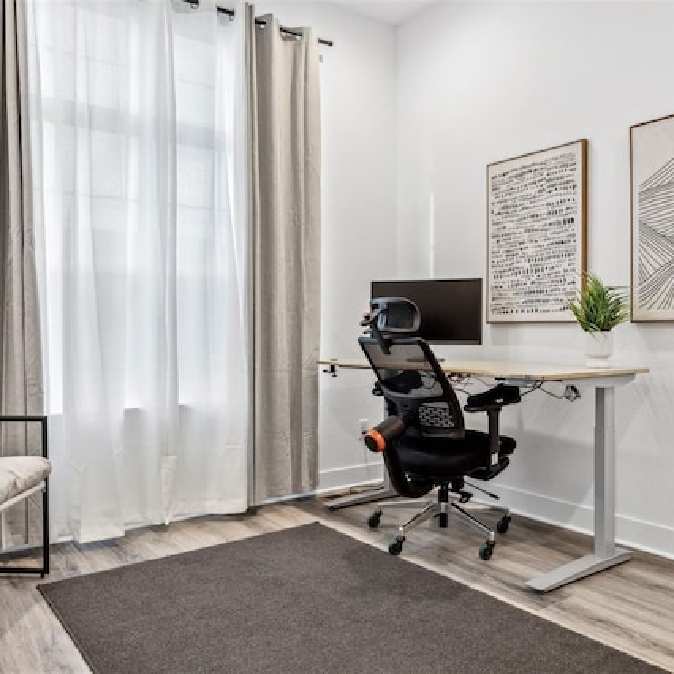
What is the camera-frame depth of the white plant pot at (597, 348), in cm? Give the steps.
Opposite edges: (599, 330), (599, 366)
Actual size across the line of sight ≈ 16.5 cm
Apparent size = 366 − 330 = 36 px
Focal length ≈ 610 px
Depth = focal length × actual size / apparent size = 610 × 16.5 / 36 = 279.6 cm
